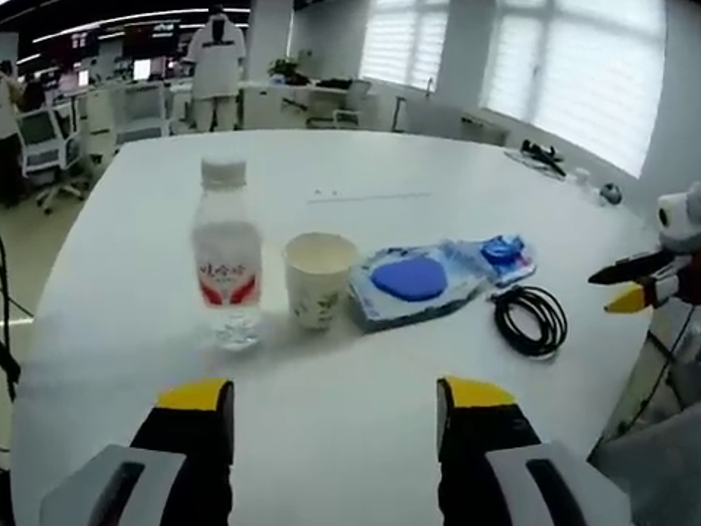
How wide does the hand have to open to take the white paper cup near (319, 260)?
=> 55 millimeters
Need the white paper cup near (319, 260)'s length.
=> 97 millimeters
Who's closer to the camera, the white paper cup near (319, 260) or the bottle near (226, 238)?
=> The bottle
Say the depth of the blue disc near (417, 279).
=> 386 millimeters
